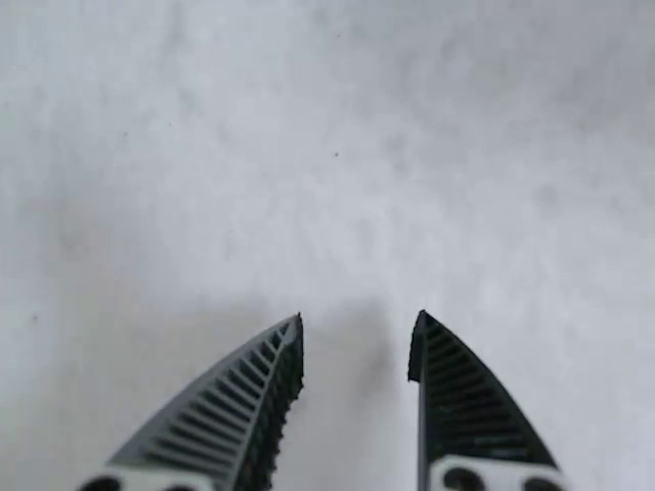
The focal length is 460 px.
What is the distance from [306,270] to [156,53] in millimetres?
84

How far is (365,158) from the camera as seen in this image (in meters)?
0.138

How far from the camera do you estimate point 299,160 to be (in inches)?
5.52

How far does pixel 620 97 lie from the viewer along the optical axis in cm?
13.2

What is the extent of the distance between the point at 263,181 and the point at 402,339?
0.062 metres

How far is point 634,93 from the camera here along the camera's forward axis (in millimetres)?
131

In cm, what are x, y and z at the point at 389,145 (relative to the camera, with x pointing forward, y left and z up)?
(13.7, -2.1, 2.8)

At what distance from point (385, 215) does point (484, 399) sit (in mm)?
60

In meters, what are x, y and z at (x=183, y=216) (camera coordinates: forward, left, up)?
(0.143, 0.041, 0.007)

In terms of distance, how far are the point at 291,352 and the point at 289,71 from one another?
3.31 inches

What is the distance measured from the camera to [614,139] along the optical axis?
0.429 feet

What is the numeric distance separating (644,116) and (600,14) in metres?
0.032

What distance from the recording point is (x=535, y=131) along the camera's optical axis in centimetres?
13.3

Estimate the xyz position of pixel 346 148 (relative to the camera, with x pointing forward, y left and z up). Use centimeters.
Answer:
(13.9, -0.9, 2.7)

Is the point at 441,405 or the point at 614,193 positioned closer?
the point at 441,405

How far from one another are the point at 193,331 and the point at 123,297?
2.5 centimetres

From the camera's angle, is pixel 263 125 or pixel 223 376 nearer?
pixel 223 376

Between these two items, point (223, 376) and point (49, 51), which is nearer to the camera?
point (223, 376)

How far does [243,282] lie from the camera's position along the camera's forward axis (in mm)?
140

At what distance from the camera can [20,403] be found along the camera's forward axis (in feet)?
0.476

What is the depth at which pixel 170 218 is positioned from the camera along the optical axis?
0.144 m
